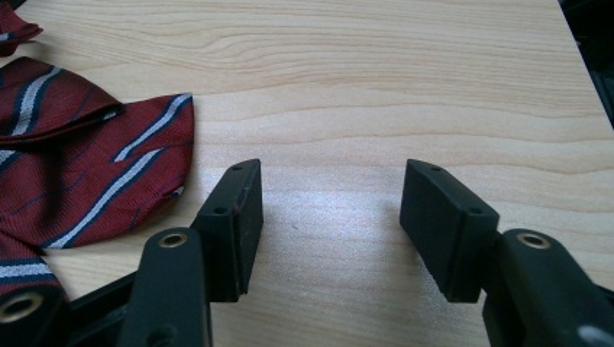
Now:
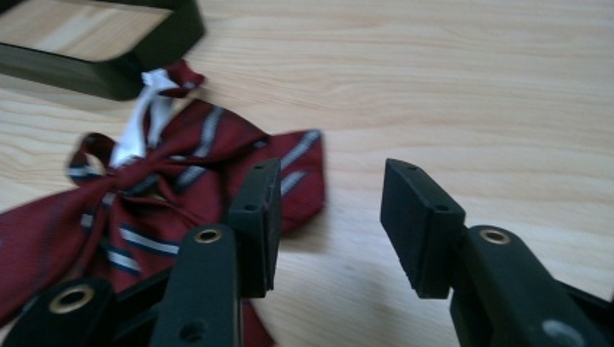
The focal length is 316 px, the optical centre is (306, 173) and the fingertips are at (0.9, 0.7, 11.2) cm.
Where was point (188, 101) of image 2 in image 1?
[9, 61]
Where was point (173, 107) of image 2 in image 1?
out of view
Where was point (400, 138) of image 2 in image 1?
[290, 100]
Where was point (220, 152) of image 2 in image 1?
[48, 129]
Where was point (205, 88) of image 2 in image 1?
[45, 44]
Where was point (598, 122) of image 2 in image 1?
[503, 76]
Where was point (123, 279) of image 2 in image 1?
out of view
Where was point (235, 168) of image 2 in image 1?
[75, 149]
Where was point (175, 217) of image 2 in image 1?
out of view
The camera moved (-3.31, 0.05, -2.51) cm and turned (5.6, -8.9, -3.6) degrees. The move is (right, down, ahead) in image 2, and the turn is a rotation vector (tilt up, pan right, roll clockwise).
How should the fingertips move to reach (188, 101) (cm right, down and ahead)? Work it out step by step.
In image 1: (9, 61)
Lens distortion: small
Corrected for the turn = (9, 61) rotated by (-5.6, 8.9, 3.6) degrees = (102, 91)
Parallax in x = 102 - 188 = -86 px
Pixels from centre = 102 - 306 = -204 px
Depth = (focal length × move right - pixels from centre × move ahead) / parallax = (316 × (-3.31) - (-204) × (-2.51)) / (-86) = (-1045.96 - 512.04) / (-86) = -1558 / (-86) = 18.1 cm
Right of the camera = (x - centre x) × depth / focal length = (188 - 306) × 18.1 / 316 = -6.8 cm
Down from the camera = (y - centre y) × depth / focal length = (101 - 173) × 18.1 / 316 = -4.1 cm
From the fingertips = (right, down, depth) - fingertips = (-6.8, -4.1, 18.1) - (0.9, 0.7, 11.2) = (-7.7, -4.8, 6.9) cm
Would the fingertips close on that exact spot? no
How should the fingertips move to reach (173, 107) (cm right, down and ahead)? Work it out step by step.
In image 1: out of view, so can't triangulate
Estimated depth ≈ 17.8 cm
Right of the camera = (x - centre x) × depth / focal length = (173 - 306) × 17.8 / 316 = -7.5 cm
Down from the camera = (y - centre y) × depth / focal length = (107 - 173) × 17.8 / 316 = -3.7 cm
From the fingertips = (right, down, depth) - fingertips = (-7.5, -3.7, 17.8) - (0.9, 0.7, 11.2) = (-8.4, -4.4, 6.6) cm
Would the fingertips close on that exact spot? no
